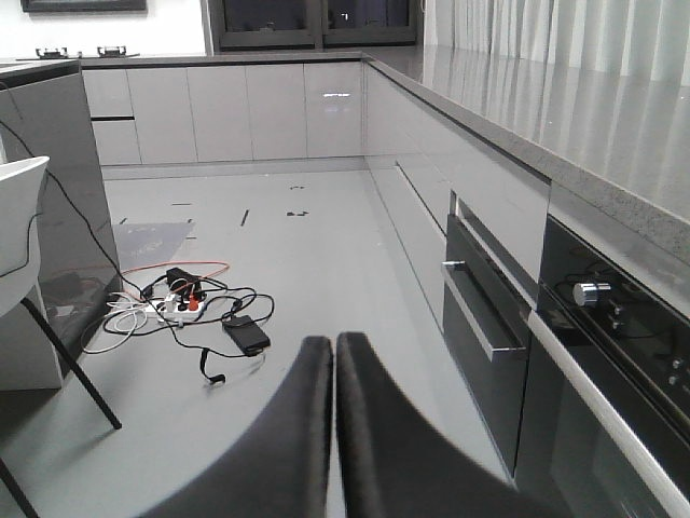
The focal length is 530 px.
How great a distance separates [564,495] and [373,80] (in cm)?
243.8

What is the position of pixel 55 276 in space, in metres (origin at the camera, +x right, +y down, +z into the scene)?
(-0.886, 0.127, 1.707)

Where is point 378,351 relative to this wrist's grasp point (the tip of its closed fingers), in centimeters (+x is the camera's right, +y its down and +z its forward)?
(15.0, 35.0, 164.7)

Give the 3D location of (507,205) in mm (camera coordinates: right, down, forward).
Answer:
(330, -59, 1013)

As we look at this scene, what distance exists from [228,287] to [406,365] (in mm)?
883

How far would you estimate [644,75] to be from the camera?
63.06 inches

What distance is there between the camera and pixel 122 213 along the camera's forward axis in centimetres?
316.8

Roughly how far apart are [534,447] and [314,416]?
1.05 m

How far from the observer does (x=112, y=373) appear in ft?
5.60

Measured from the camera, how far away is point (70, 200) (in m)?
1.79

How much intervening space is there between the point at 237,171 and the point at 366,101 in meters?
1.08

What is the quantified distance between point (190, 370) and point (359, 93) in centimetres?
252.3

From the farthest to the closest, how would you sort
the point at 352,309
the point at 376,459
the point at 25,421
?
the point at 352,309, the point at 25,421, the point at 376,459

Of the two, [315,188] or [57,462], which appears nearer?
[57,462]

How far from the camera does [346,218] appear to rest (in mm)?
2976

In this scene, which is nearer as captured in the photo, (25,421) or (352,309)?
(25,421)

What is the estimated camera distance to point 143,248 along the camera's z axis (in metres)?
2.66

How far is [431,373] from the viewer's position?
164.1 centimetres

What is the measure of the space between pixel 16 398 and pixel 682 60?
2.12 meters

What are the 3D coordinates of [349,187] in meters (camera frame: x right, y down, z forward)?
(0.109, -0.330, 3.535)

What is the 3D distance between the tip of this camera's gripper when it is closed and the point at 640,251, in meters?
0.60

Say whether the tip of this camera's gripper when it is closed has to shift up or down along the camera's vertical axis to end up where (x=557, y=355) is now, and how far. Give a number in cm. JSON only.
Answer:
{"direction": "down", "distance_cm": 14.6}

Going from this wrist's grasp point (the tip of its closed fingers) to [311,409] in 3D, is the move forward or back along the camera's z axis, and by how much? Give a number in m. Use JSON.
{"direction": "back", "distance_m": 0.036}

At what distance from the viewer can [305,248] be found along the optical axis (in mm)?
2595

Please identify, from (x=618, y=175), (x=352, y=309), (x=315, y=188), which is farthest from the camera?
(x=315, y=188)

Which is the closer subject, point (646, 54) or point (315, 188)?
point (646, 54)

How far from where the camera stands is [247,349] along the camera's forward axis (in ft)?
5.84
